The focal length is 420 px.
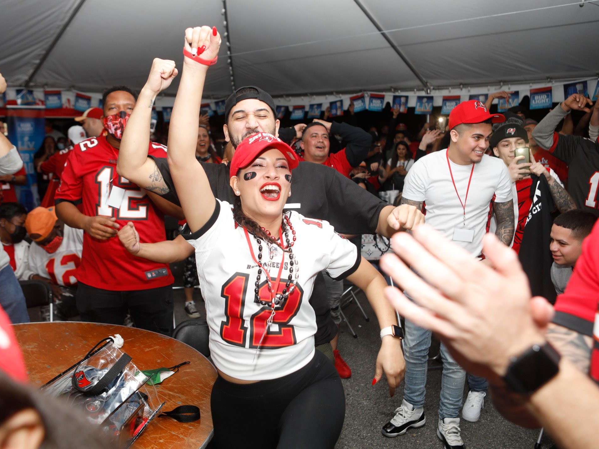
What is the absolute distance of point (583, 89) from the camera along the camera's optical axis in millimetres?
5843

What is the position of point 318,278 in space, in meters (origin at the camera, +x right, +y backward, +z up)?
(0.09, -2.14, -0.28)

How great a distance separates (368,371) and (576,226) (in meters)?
1.96

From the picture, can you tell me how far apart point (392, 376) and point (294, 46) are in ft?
18.4

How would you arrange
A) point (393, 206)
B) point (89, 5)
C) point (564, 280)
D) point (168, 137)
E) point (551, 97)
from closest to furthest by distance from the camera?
point (168, 137) < point (393, 206) < point (564, 280) < point (89, 5) < point (551, 97)

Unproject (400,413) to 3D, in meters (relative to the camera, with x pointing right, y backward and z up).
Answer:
(0.69, -2.91, -1.30)

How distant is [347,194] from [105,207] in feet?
5.29

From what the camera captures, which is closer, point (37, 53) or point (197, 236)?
point (197, 236)

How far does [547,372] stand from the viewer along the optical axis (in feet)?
2.29

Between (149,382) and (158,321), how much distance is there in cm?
114

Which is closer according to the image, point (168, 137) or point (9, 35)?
point (168, 137)

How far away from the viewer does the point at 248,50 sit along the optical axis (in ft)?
21.7

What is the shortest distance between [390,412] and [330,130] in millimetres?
2446

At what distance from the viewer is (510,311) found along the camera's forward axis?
0.69 metres

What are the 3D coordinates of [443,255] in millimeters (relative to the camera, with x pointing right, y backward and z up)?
(241, -716, -53)

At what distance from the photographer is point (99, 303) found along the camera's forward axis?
272cm

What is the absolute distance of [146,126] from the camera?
1827 millimetres

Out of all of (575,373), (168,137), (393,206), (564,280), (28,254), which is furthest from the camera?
(28,254)

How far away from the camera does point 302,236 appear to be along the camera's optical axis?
1.77 metres

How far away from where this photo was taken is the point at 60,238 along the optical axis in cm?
396

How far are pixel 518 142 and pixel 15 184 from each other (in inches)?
272

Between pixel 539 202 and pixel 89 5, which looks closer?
pixel 539 202

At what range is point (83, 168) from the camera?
276cm
